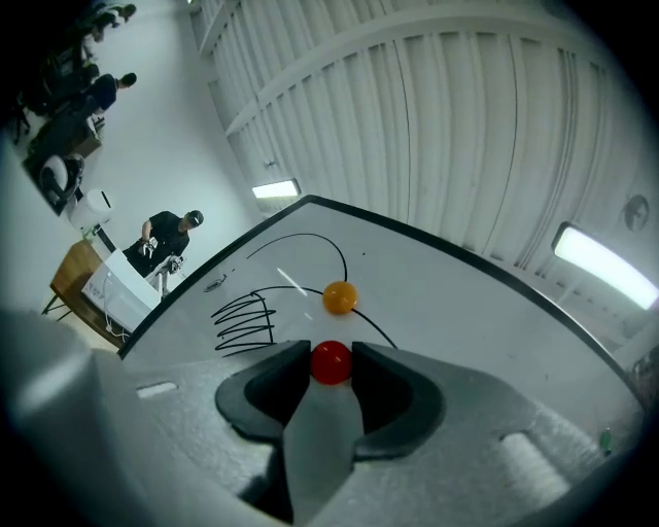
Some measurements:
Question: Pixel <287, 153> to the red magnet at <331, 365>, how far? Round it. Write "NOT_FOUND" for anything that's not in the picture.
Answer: 258 cm.

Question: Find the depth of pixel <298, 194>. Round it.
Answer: 180 cm.

